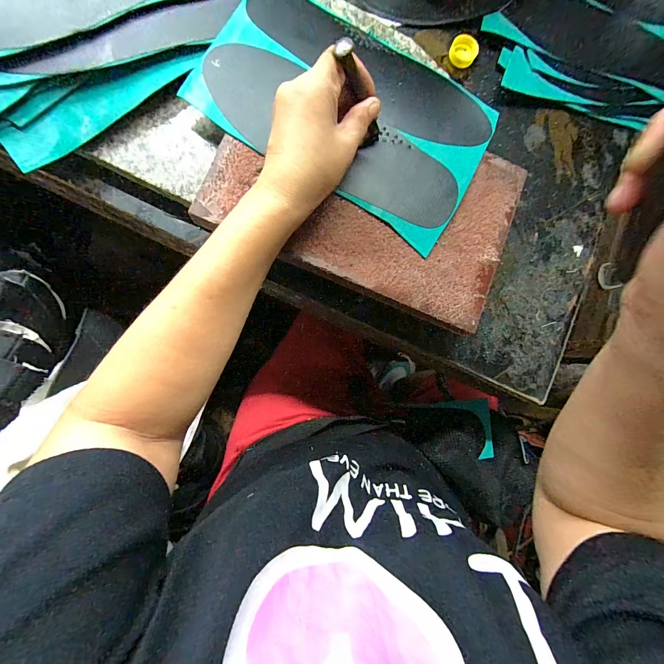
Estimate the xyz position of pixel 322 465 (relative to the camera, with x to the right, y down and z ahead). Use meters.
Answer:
(-0.009, 0.119, 0.283)

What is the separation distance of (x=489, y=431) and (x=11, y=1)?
62.8 centimetres

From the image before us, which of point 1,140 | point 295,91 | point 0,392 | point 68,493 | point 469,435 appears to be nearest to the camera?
point 68,493

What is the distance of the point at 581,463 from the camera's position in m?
0.243

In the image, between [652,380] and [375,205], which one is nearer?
[652,380]

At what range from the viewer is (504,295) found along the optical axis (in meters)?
0.349

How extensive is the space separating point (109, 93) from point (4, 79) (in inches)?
2.88

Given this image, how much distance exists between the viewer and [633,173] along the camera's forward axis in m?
0.151

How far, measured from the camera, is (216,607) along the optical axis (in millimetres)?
152

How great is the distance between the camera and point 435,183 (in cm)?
30.4

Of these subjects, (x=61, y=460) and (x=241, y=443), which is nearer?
(x=61, y=460)

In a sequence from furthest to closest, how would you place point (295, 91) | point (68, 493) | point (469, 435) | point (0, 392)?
1. point (469, 435)
2. point (0, 392)
3. point (295, 91)
4. point (68, 493)

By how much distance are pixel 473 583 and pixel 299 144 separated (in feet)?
1.013

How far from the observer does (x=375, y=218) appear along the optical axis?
0.296 m

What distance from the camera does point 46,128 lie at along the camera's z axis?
272 mm

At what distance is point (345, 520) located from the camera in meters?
0.256

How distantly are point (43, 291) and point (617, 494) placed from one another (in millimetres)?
613

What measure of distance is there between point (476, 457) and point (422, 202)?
1.062ft

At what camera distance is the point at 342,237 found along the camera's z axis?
0.956 ft

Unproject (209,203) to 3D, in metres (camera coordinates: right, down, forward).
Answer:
(-0.106, -0.111, 0.277)

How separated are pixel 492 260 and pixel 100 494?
1.151 ft

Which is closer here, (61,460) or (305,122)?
(61,460)

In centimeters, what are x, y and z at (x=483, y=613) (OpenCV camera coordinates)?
(8.5, 15.8, 18.0)
